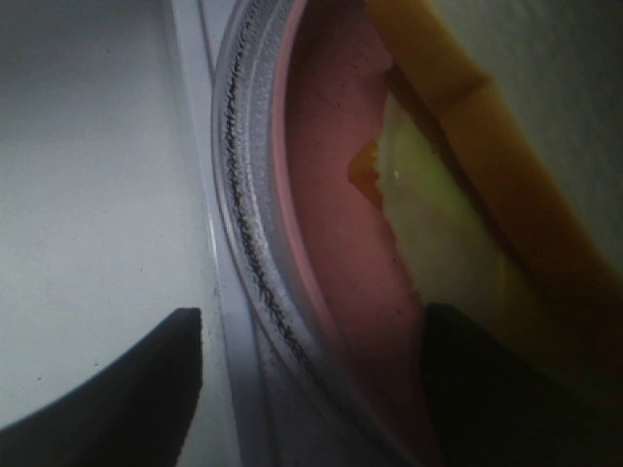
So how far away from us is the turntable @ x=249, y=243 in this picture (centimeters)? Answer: I'd estimate 14 cm.
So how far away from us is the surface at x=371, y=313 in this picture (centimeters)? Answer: I'd estimate 14 cm.
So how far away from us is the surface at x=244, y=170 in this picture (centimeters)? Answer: I'd estimate 14 cm.
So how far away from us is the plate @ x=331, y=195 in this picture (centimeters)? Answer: I'd estimate 15 cm.
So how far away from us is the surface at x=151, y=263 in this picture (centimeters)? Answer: I'd estimate 18 cm.
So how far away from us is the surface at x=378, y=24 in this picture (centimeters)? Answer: I'd estimate 12 cm.
